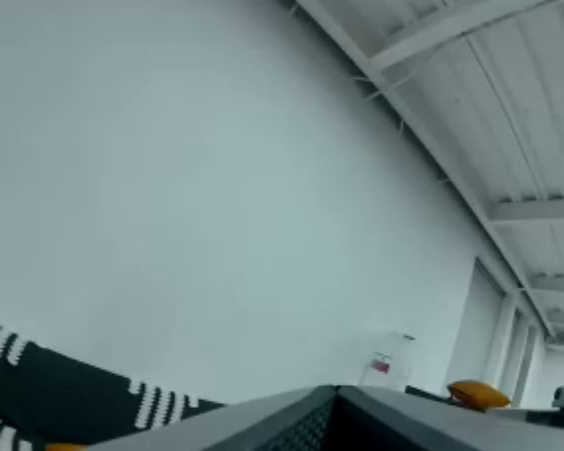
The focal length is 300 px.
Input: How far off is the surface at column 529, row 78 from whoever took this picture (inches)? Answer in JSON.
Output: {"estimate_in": 47.3}
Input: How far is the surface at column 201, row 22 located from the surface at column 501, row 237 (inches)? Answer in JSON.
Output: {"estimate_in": 107.1}
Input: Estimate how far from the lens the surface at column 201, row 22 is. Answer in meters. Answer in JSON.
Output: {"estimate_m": 1.204}
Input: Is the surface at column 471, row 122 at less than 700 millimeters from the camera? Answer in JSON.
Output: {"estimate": false}
